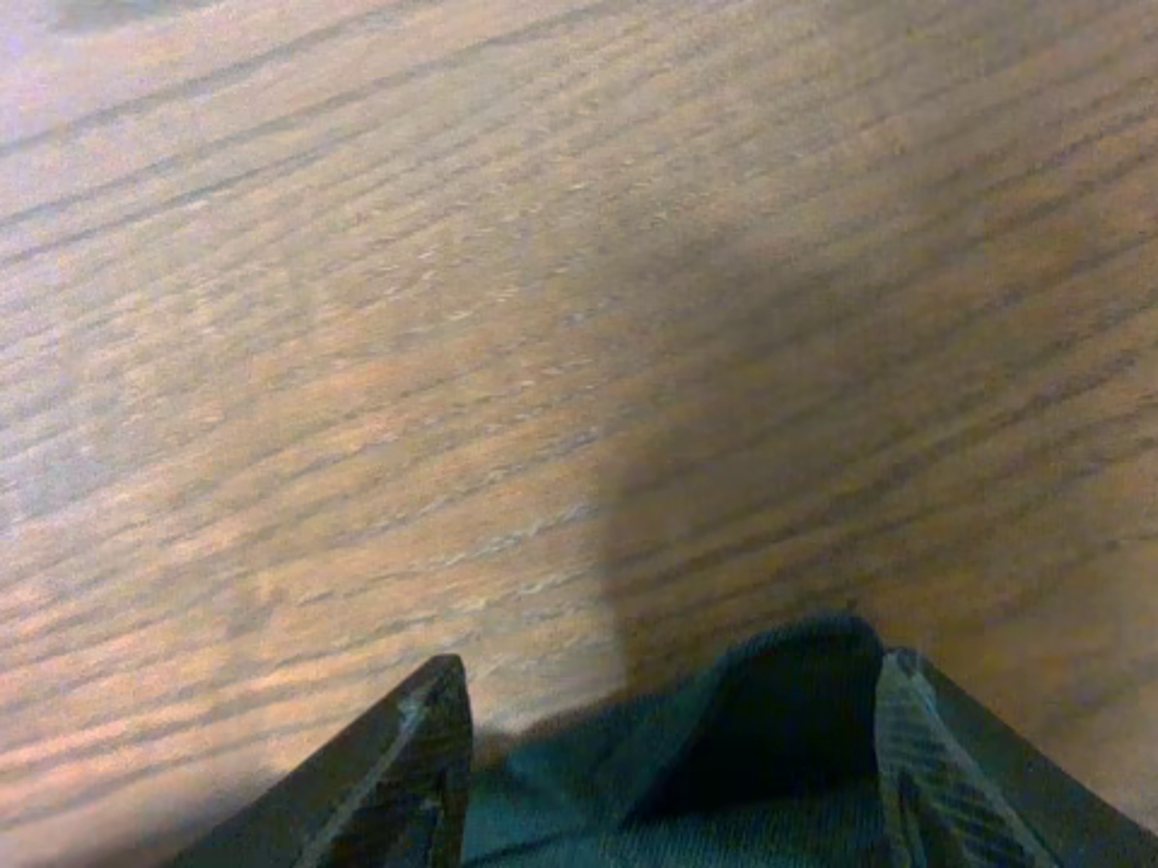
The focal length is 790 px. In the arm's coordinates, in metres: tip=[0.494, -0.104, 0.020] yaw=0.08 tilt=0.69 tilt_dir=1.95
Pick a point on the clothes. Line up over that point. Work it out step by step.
Clothes: pixel (749, 748)
Where the gripper would land: (709, 695)
Offset right in the image ≈ 0.005 m
Offset up in the image ≈ -0.007 m
Image right, in the arm's axes = (cos(yaw), sin(yaw)) = (cos(0.08), sin(0.08)) = (0.997, 0.080)
Image up, in the arm's axes = (-sin(yaw), cos(yaw)) = (-0.080, 0.997)
Move = offset right × image right + offset up × image up = 0.005 × (0.997, 0.080) + (-0.007) × (-0.080, 0.997) = (0.006, -0.007) m
Target = tip + move = (0.494, -0.104) + (0.006, -0.007) = (0.500, -0.111) m
Length of the move = √(0.006² + (-0.007)²) = 0.009 m
Already lined up (within 0.02 m)? 0.009 < 0.02, so yes
